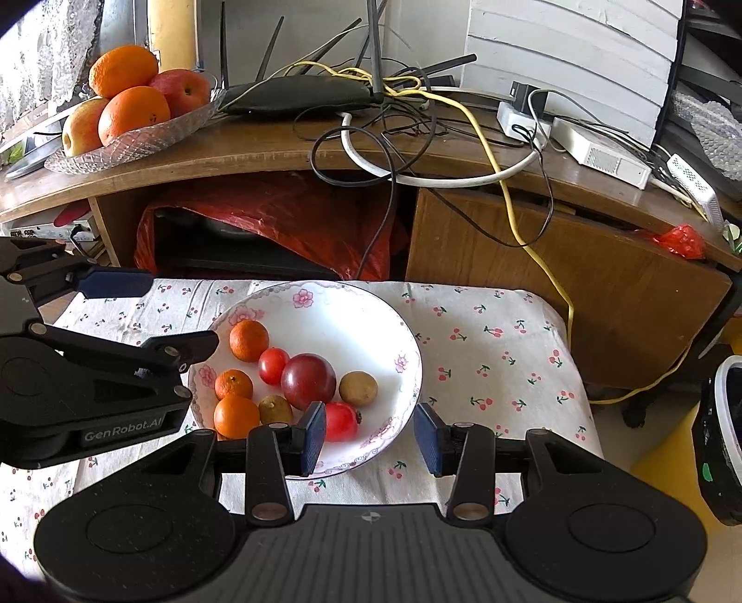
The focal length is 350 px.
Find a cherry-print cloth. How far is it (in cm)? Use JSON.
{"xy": [491, 352], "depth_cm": 29.1}
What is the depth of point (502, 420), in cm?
25.0
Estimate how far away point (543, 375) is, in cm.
27.5
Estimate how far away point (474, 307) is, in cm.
31.8
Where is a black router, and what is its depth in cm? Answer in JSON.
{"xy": [301, 95], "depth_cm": 33.4}
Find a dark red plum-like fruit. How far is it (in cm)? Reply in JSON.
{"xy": [308, 381], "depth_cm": 22.7}
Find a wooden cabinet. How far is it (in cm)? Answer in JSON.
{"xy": [278, 153], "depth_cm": 25.9}
